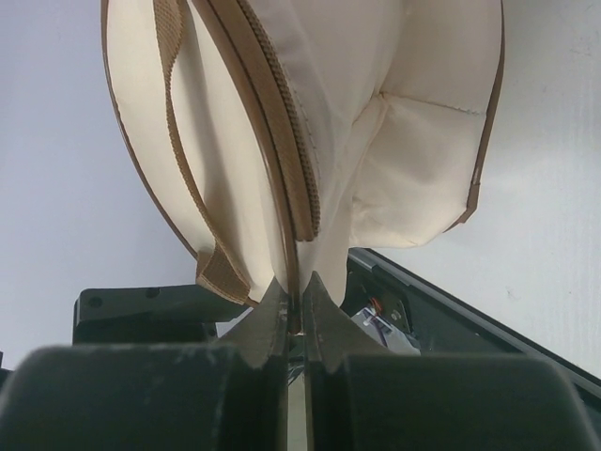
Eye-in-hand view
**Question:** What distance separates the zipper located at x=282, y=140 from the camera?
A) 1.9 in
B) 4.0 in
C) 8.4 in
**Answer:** B

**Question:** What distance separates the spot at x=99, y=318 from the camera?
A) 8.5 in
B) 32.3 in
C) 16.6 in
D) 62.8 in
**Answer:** A

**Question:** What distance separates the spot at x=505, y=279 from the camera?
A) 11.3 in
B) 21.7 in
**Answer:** A

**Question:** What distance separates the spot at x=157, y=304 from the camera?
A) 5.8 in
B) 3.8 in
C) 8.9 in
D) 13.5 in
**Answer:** C

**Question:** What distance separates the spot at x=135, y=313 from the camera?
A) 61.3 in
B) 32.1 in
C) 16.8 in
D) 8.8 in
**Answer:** D

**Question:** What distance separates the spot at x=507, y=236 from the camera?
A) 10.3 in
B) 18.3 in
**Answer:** A

